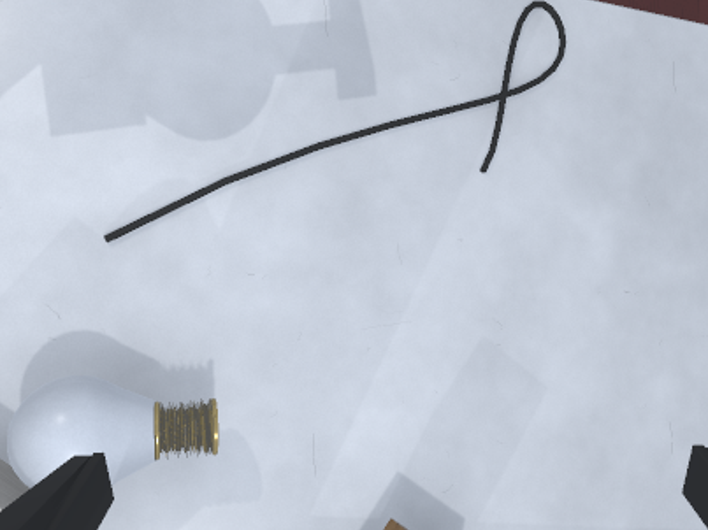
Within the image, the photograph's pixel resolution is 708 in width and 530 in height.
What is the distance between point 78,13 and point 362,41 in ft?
0.453

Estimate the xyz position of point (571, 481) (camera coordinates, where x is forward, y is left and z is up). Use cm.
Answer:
(34.8, -12.7, -12.7)

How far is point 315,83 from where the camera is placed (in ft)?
1.058

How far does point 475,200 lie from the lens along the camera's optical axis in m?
0.344

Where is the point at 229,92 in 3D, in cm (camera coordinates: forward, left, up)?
(30.9, 6.1, 8.5)

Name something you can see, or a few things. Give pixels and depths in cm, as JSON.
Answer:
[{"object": "bulb", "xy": [102, 427], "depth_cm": 23.5}]

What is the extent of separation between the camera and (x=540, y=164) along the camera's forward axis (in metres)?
0.359

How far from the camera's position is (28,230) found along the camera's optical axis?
27.7cm

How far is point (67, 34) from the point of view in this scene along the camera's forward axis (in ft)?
0.949

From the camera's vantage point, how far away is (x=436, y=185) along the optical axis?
0.338m

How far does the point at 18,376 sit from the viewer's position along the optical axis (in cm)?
27.0

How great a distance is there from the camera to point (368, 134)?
0.325m
